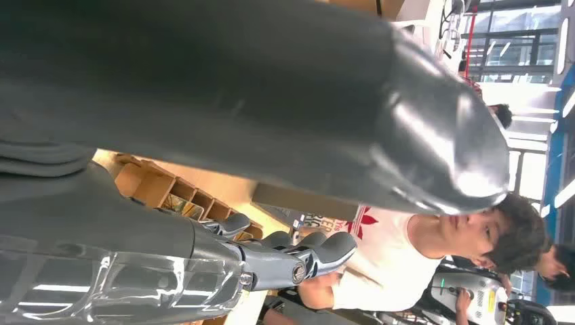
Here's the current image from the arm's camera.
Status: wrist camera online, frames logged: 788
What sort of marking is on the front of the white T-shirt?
The white T-shirt has a red graphic on its front.
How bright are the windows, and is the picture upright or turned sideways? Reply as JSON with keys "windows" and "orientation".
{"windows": "very bright", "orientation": "turned sideways"}
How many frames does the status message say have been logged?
788 frames
How far is the person at <400, 254> from where the picture was taken in cm? Leave out the unit.
89.0
Figure out whether the spot at <430, 267> or the spot at <139, 193> is nearer the camera.
spot at <139, 193>
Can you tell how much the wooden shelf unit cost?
No, the photo doesn't show what the shelf unit cost.
